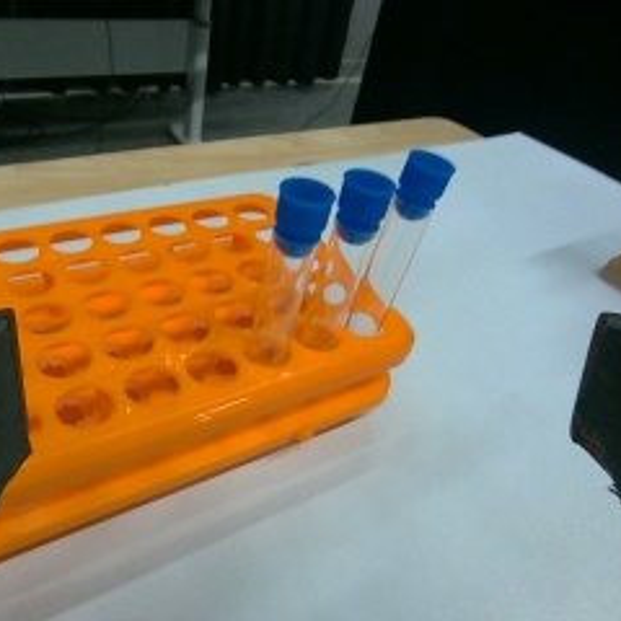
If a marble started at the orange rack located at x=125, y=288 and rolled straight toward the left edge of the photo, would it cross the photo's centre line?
no
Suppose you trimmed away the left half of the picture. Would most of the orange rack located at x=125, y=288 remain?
no
